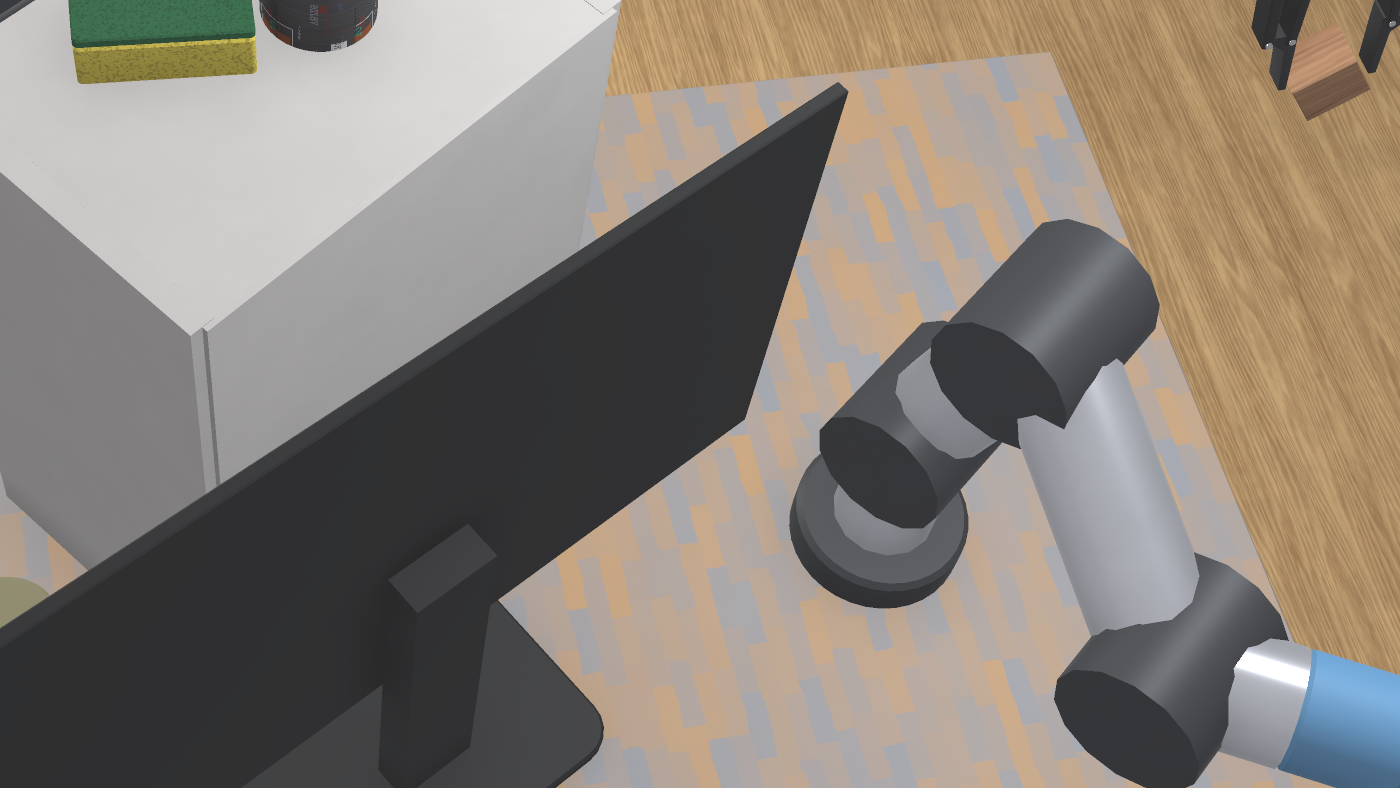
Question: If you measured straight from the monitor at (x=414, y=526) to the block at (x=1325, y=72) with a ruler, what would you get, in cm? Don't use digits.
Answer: Sixty-seven centimetres

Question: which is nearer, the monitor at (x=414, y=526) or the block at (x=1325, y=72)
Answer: The monitor

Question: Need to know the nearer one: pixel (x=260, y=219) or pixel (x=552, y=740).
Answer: Pixel (x=260, y=219)

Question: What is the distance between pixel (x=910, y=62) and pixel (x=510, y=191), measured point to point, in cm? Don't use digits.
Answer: One hundred seventy-nine centimetres

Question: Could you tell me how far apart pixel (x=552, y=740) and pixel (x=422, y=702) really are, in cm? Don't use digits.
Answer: Seventeen centimetres

